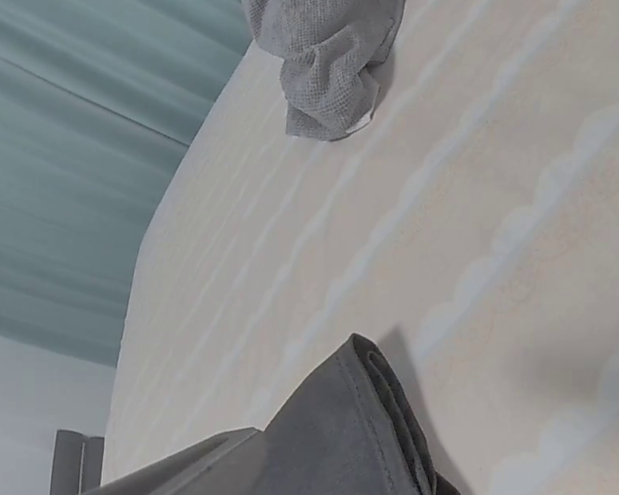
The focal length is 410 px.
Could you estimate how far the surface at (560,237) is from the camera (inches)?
The depth is 5.4 inches.
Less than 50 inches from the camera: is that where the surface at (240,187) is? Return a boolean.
true
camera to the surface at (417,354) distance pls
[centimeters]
Close to 18.6 centimeters.
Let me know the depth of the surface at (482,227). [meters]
0.173 meters or so.
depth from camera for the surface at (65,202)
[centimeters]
Close to 180.2 centimeters.
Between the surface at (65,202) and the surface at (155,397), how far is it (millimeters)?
roughly 1512 millimeters
